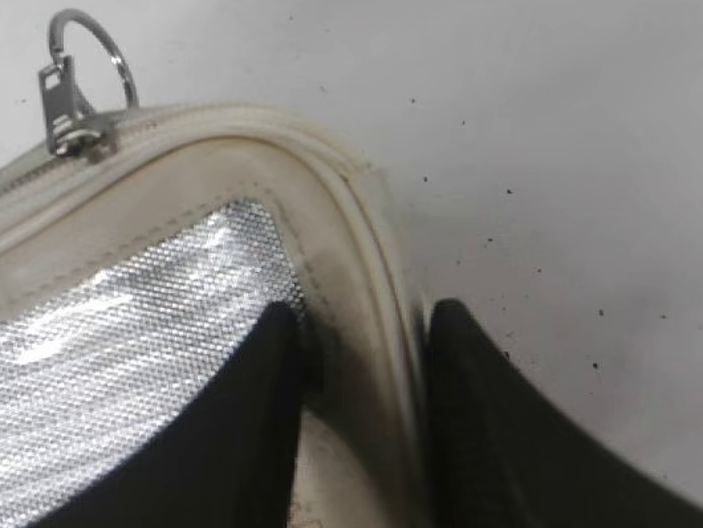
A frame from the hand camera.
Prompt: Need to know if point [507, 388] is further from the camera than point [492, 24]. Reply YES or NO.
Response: NO

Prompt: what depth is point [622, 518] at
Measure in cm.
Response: 6.1

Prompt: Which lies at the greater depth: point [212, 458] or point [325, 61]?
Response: point [325, 61]

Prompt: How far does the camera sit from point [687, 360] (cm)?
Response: 25.0

